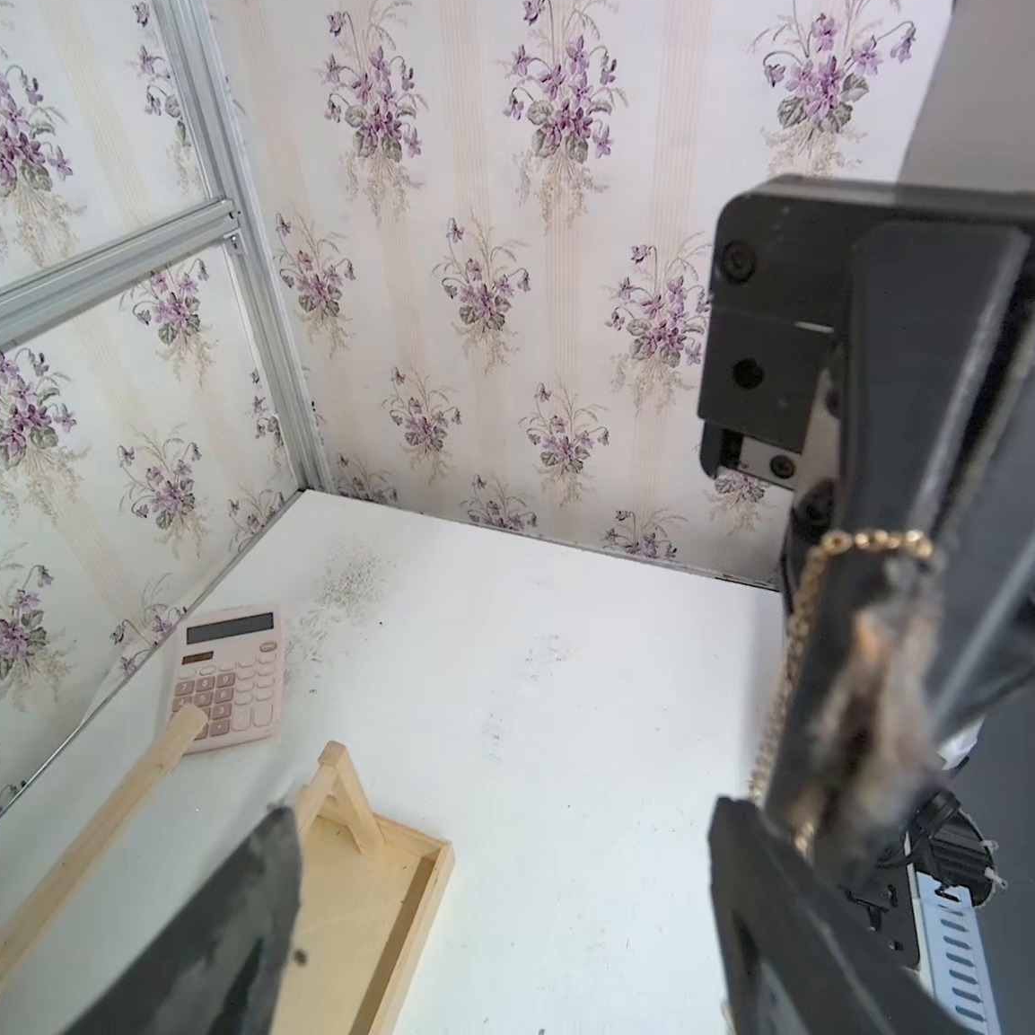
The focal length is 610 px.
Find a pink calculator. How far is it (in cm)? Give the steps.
Position in the image: (229, 666)
Endpoints: (217, 611), (230, 744)
Size in pixels = √((230 − 217)² + (744 − 611)²) = 134 px
Physical size ≈ 14.9 cm
Distance from the camera = focal length × physical size ÷ size in pixels = 610 × 14.9 ÷ 134 = 67.8 cm
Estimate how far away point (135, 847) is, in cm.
55.3
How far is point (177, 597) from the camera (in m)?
0.789
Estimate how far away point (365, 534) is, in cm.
86.2
